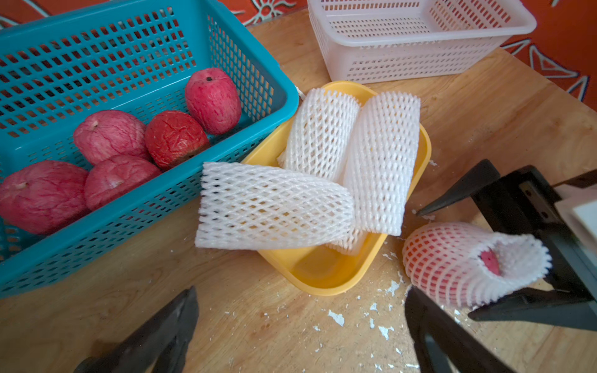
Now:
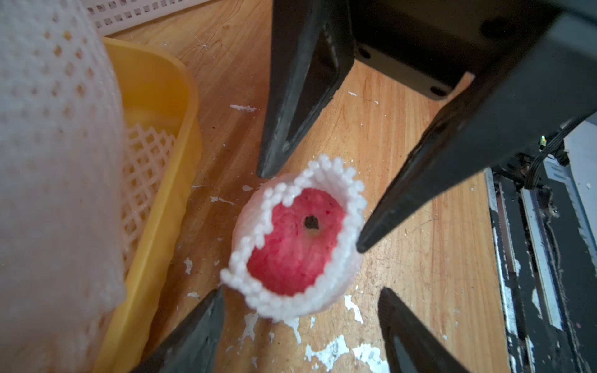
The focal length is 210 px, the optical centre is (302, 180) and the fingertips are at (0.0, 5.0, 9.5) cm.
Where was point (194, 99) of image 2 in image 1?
[429, 153]
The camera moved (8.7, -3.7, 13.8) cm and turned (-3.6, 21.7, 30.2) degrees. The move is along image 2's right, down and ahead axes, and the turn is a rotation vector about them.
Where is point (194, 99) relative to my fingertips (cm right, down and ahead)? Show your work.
Same point in image 1: (429, 153)
Lens distortion: small
Corrected for the turn = (429, 153) rotated by (3.6, -21.7, -30.2) degrees = (312, 109)
Parallax in x = 312 - 194 = 118 px
Pixels from centre = 312 - 302 = 10 px
Depth = (focal length * move right - pixels from centre * move ahead) / parallax = (210 * 8.7 - 10 * 13.8) / 118 = (1827 - 138) / 118 = 1689 / 118 = 14.3 cm
Right of the camera: about -7.4 cm
Down from the camera: about -5.2 cm
From the fingertips = (right, down, depth) - fingertips = (-7.4, -5.2, 14.3) - (0.0, 5.0, 9.5) = (-7.4, -10.2, 4.8) cm
Between the fingers? no
